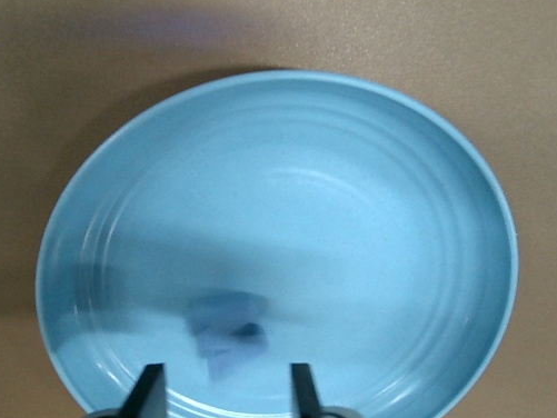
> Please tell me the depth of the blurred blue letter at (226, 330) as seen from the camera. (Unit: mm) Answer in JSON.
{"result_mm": 197}
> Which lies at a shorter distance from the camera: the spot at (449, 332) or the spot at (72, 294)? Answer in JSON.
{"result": "spot at (72, 294)"}
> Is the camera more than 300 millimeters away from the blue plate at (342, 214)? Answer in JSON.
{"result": false}
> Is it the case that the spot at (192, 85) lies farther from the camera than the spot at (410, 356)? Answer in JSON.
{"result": false}
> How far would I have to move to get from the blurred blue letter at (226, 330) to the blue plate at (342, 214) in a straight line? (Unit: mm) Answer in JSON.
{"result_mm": 76}
